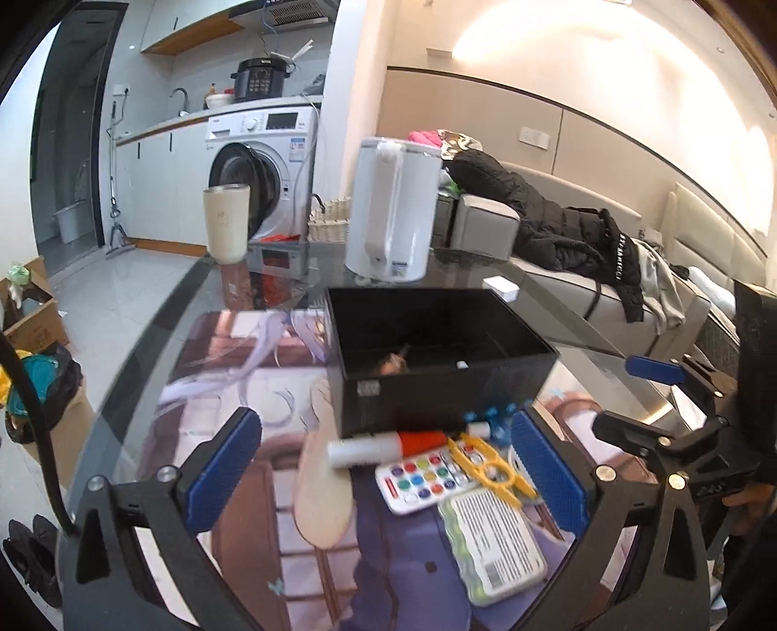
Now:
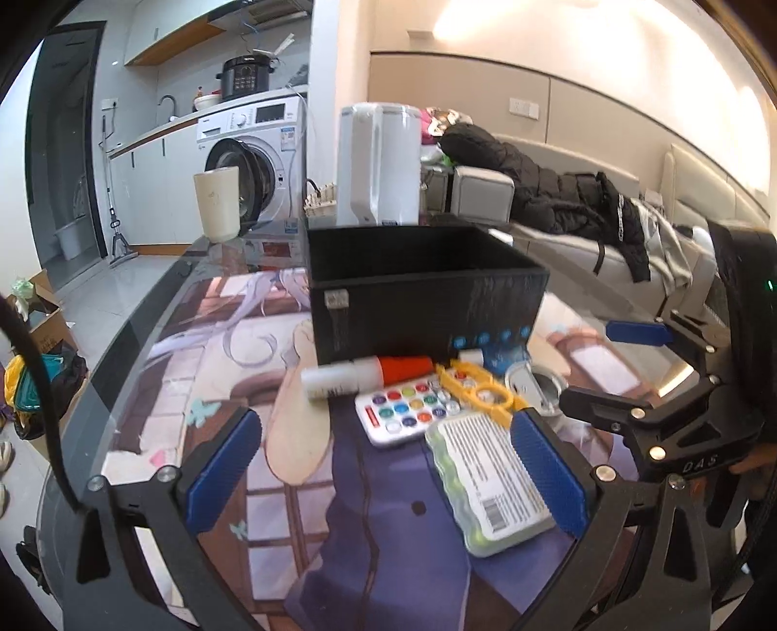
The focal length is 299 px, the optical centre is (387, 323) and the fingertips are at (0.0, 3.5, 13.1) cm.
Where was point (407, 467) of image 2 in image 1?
[422, 533]
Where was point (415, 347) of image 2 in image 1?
[430, 423]
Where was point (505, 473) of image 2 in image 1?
[504, 542]
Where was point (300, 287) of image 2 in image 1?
[313, 334]
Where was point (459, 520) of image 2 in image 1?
[464, 578]
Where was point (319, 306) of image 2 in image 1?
[351, 392]
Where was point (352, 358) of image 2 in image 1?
[373, 432]
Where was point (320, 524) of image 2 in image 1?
[349, 582]
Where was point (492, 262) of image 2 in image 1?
[504, 334]
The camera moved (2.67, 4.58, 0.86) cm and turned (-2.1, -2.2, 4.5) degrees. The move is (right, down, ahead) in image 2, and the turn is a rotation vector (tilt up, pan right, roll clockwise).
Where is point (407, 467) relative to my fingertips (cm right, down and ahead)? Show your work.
Match in image 1: (422, 533)
Lens distortion: too large to triangulate
Depth: about 14.7 cm
Right of the camera: about 1.1 cm
Down from the camera: about 7.8 cm
From the fingertips = (right, down, depth) - fingertips = (1.1, 7.8, 14.7) - (0.0, 3.5, 13.1) = (1.1, 4.3, 1.6) cm
If I closed now, would that point be between the fingertips? no
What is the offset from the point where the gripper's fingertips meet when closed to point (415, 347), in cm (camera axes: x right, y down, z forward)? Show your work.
Match in image 1: (430, 423)
Lens distortion: too large to triangulate
Depth: about 20.2 cm
Right of the camera = (x - centre x) * depth / focal length = (415 - 387) * 20.2 / 299 = 1.9 cm
Down from the camera = (y - centre y) * depth / focal length = (347 - 323) * 20.2 / 299 = 1.6 cm
From the fingertips = (right, down, depth) - fingertips = (1.9, 1.6, 20.2) - (0.0, 3.5, 13.1) = (1.9, -1.9, 7.1) cm
If I closed now, would that point be between the fingertips? no
